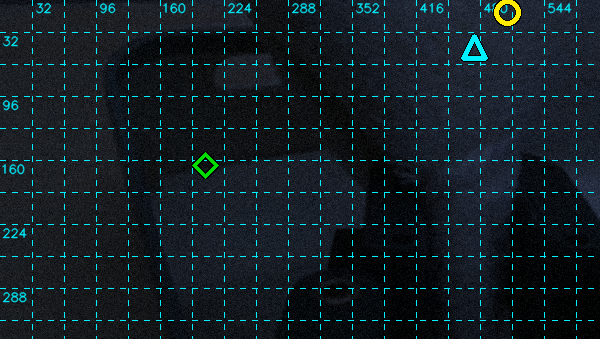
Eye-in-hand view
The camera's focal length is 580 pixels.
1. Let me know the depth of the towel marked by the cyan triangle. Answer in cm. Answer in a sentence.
That's 8.3 cm.
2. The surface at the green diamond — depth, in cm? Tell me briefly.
34.8 cm, roughly.
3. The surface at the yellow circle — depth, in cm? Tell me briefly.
Close to 8.4 cm.
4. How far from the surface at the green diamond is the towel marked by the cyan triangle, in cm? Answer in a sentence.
It comes to 27.7 cm.
